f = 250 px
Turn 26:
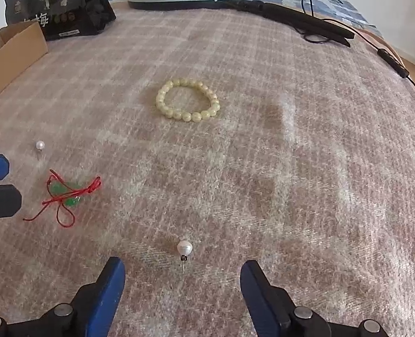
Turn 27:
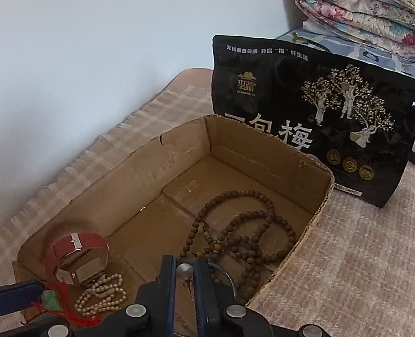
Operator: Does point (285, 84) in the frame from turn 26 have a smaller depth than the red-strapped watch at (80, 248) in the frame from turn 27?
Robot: No
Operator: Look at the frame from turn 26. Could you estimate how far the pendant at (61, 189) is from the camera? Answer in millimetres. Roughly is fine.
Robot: Approx. 167 millimeters
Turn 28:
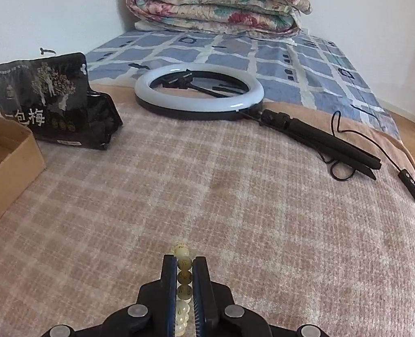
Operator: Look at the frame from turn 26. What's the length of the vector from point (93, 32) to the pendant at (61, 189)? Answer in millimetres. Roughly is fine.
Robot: Approx. 325 millimeters
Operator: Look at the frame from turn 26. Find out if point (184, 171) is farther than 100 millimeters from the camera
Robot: Yes
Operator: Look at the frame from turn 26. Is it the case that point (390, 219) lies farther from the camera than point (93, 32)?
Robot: No
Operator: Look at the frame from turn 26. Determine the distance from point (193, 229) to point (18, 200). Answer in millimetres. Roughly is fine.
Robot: Approx. 107 millimeters
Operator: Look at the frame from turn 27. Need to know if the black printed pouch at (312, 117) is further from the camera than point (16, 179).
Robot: No
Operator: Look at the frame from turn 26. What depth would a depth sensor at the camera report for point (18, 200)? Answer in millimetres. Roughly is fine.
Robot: Approx. 109 millimeters
